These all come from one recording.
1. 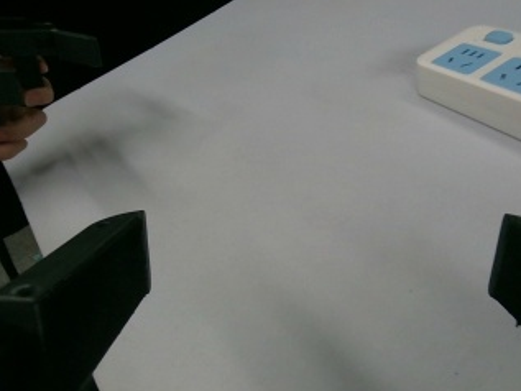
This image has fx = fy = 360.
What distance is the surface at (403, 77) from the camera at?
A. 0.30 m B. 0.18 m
A.
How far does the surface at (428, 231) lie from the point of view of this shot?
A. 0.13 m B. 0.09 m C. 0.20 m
C.
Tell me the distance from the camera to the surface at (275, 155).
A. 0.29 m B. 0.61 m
A.
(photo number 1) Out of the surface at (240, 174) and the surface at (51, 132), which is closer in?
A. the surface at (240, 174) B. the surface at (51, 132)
A.
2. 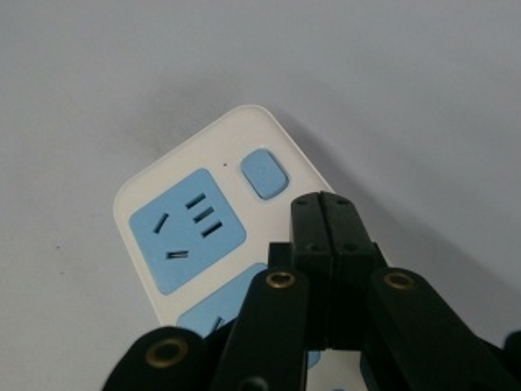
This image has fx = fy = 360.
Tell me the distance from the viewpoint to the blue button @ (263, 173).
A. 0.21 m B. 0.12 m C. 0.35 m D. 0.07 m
B.
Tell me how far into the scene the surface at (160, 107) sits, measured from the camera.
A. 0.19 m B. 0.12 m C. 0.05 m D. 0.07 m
A.
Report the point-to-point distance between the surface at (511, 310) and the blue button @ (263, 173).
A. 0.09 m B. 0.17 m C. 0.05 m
A.
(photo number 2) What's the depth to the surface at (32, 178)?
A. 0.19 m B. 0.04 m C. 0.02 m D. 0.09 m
A.
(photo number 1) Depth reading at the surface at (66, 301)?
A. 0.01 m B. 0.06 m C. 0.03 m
B.
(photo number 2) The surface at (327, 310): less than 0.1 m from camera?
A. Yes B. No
A.
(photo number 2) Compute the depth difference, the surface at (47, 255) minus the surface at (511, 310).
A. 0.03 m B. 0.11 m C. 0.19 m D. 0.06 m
D.
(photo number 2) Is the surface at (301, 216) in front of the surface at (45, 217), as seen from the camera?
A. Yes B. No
A.
